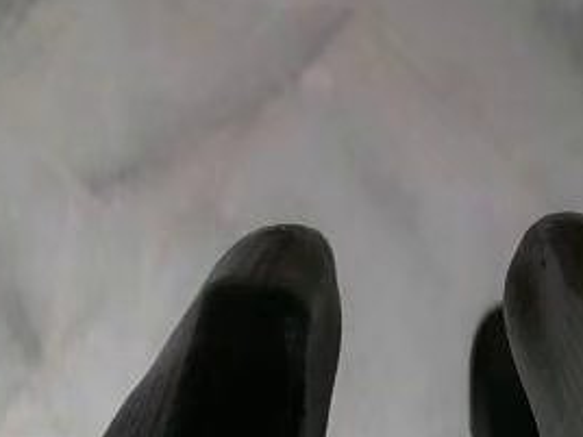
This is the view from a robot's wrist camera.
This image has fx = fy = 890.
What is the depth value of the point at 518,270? Around 10.1 cm.
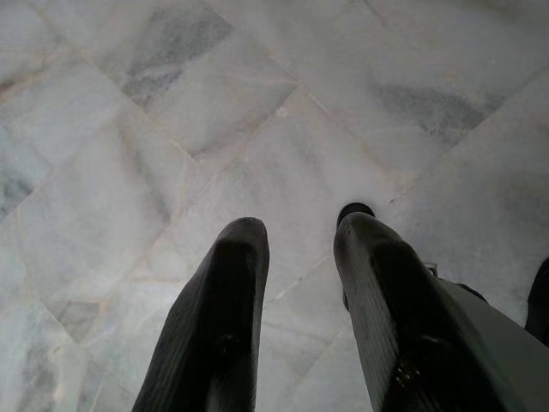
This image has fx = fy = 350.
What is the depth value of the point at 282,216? Around 67.2 cm.
